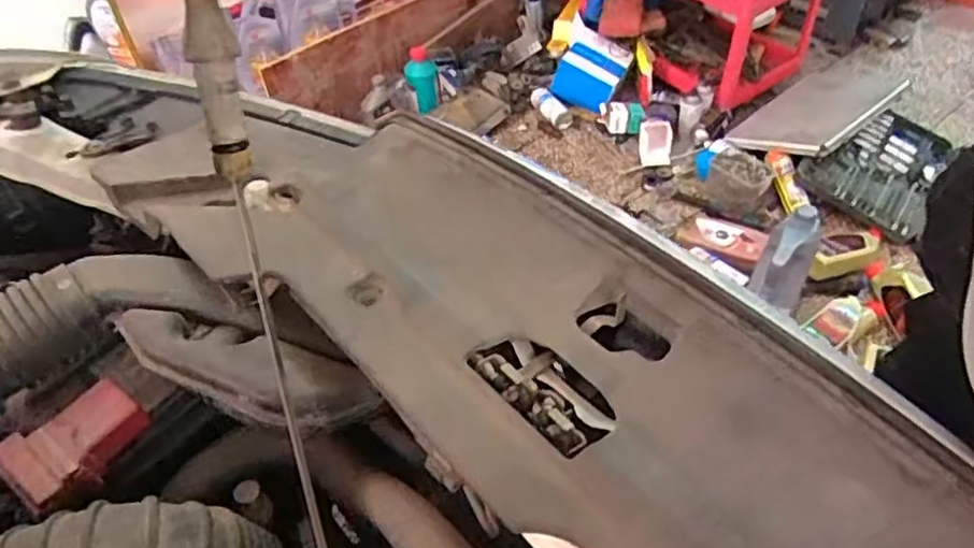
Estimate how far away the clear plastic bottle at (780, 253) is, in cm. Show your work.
Opposite edges: (813, 206), (768, 303)
True size ~ 21.8 cm
Apparent size = sqrt((813 - 768)**2 + (303 - 206)**2) = 107 px
Focal length ~ 720 px
Depth = focal length * true size / apparent size = 720 * 21.8 / 107 = 146.7 cm
